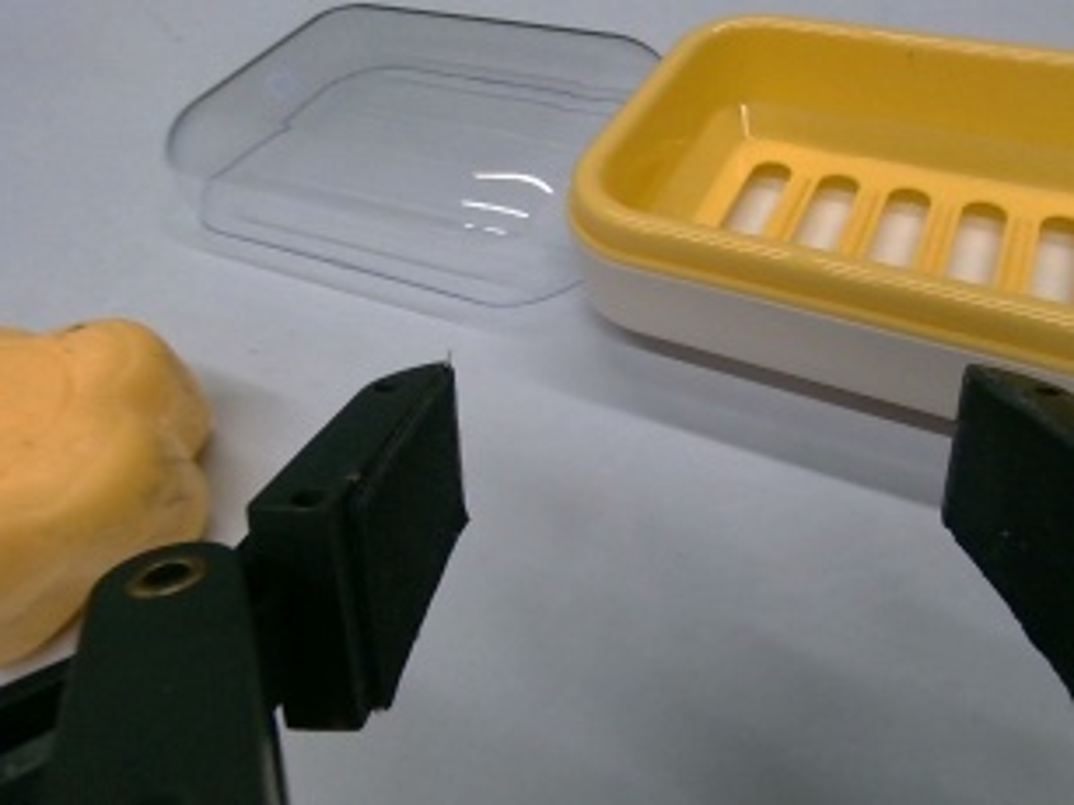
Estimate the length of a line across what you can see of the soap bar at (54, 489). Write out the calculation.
Physical size: about 5.4 cm
Edges: (54, 334), (54, 635)
Apparent size = 635 - 334 = 301 px
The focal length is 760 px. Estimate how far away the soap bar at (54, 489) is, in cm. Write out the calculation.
Depth = focal length * physical size / apparent size = 760 * 5.4 / 301 = 13.6 cm
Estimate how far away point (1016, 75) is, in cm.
17.3
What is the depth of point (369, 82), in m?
0.26
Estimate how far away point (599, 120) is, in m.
0.23
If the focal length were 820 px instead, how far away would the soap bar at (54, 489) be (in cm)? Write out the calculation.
Depth = focal length * physical size / apparent size = 820 * 5.4 / 301 = 14.7 cm
